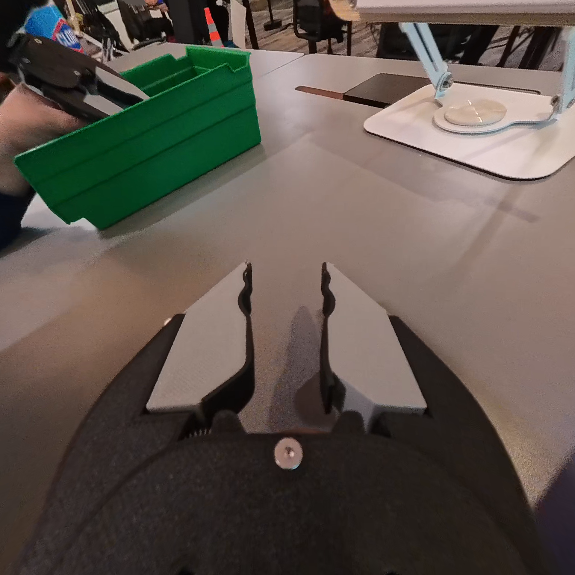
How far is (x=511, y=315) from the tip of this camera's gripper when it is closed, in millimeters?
155

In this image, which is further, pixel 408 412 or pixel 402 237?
pixel 402 237

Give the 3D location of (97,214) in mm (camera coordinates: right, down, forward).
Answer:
(-237, -91, 301)

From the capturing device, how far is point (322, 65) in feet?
1.75

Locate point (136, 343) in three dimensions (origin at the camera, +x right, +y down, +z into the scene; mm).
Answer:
(-129, 48, 207)

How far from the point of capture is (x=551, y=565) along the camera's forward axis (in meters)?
0.10

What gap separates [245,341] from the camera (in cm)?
8.1

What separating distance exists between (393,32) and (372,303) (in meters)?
2.23

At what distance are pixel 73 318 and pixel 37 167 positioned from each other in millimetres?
155

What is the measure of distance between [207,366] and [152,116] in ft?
1.04

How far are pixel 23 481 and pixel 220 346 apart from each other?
205 millimetres

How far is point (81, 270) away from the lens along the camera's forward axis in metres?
0.28

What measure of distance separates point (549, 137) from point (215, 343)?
1.263 feet

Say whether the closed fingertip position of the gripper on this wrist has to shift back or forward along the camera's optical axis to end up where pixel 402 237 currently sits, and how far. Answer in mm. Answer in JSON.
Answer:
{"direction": "forward", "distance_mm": 66}

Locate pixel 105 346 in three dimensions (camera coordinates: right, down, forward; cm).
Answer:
(-15.9, 5.1, 21.1)

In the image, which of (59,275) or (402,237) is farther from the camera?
(59,275)

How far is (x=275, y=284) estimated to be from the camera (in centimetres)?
21.5

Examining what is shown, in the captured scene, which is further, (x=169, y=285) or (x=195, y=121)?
(x=195, y=121)

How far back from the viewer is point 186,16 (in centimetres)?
156.3

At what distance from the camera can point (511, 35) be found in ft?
3.90

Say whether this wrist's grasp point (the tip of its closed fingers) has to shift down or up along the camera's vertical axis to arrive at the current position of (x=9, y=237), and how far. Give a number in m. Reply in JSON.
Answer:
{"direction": "up", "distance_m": 0.058}

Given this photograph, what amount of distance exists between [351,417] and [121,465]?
52mm

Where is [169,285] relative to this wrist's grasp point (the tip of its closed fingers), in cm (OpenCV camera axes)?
(-11.7, 1.3, 8.6)

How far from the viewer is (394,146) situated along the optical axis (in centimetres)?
30.4

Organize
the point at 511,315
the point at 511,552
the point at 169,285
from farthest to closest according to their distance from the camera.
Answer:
the point at 169,285 > the point at 511,315 > the point at 511,552

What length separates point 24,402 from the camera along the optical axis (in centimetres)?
19.4

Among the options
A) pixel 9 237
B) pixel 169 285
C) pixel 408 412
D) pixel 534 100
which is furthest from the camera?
pixel 9 237
